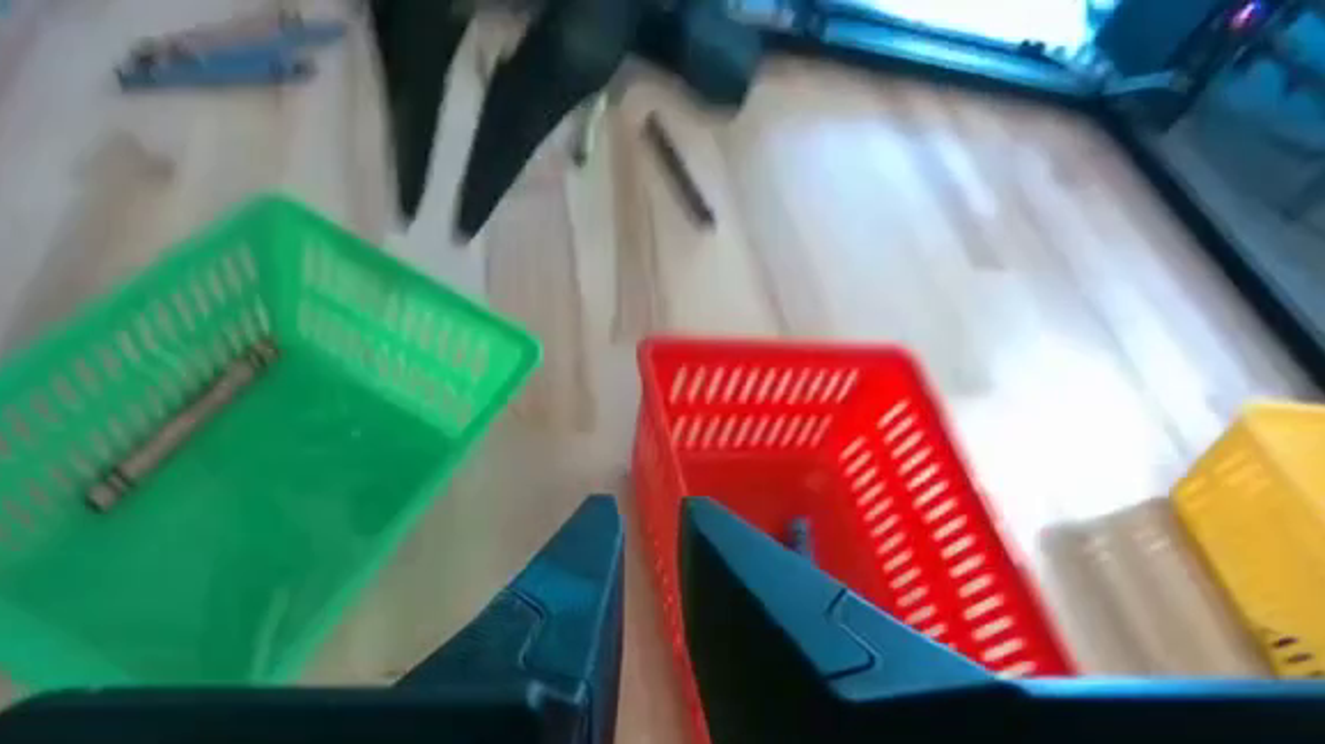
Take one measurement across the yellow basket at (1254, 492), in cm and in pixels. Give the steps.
True size: about 9.4 cm
Edge pixels: (1253, 405), (1253, 630)
Size in the image = 630 - 405 = 225 px
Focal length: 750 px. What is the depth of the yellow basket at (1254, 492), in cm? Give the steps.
Depth = focal length * true size / size in the image = 750 * 9.4 / 225 = 31.3 cm
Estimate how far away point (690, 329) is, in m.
0.344
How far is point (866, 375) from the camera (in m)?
0.285
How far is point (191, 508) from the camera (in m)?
0.238
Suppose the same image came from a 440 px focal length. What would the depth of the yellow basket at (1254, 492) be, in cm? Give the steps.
Depth = focal length * true size / size in the image = 440 * 9.4 / 225 = 18.4 cm
